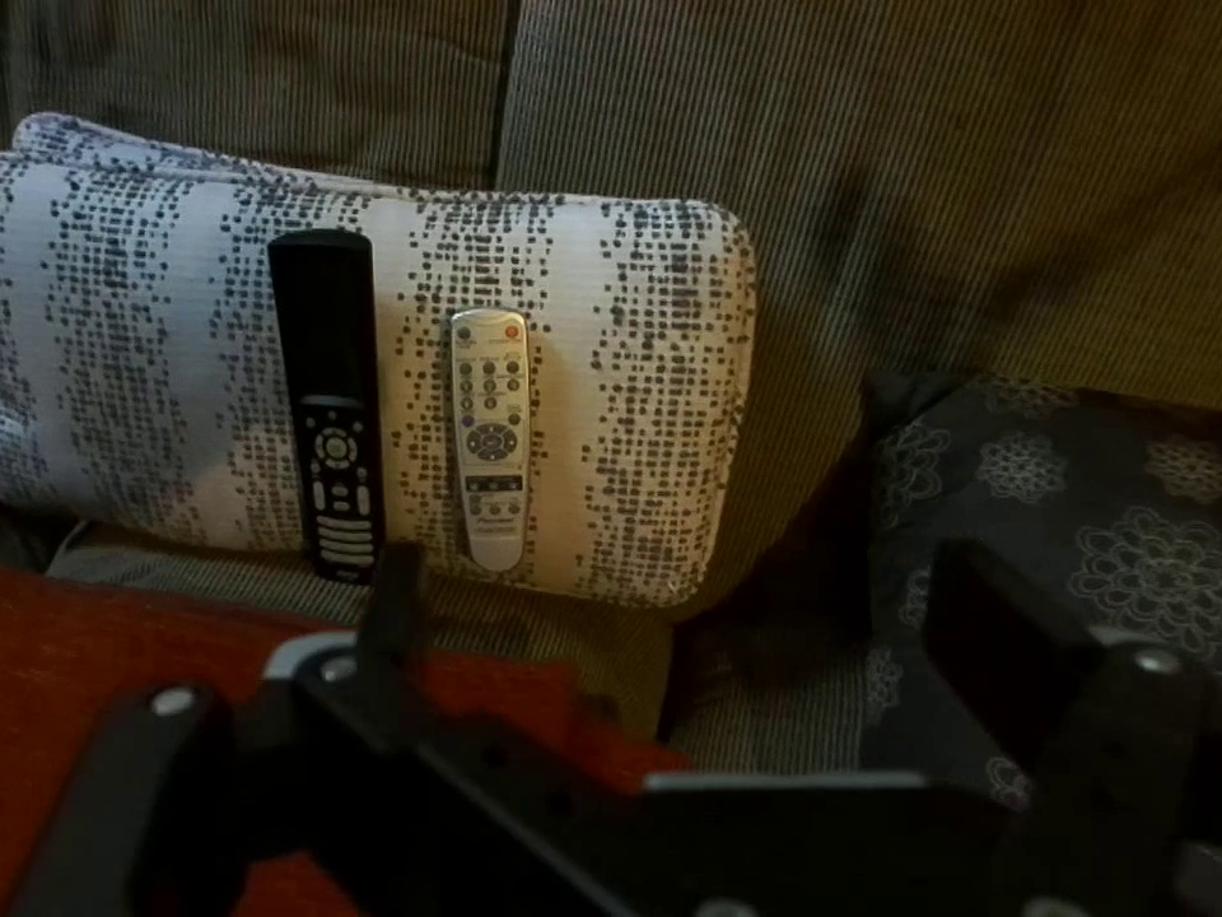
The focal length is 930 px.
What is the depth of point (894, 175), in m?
0.635
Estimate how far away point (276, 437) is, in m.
0.599
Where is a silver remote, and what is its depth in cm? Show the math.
Location: (485, 329)
Opposite edges: (488, 308), (496, 569)
Span in the image = √((496 − 488)² + (569 − 308)²) = 261 px
True span ≈ 16.6 cm
Distance = focal length × true span / span in the image = 930 × 16.6 / 261 = 59.1 cm
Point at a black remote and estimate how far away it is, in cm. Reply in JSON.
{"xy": [322, 275], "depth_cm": 52.8}
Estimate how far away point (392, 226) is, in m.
0.575
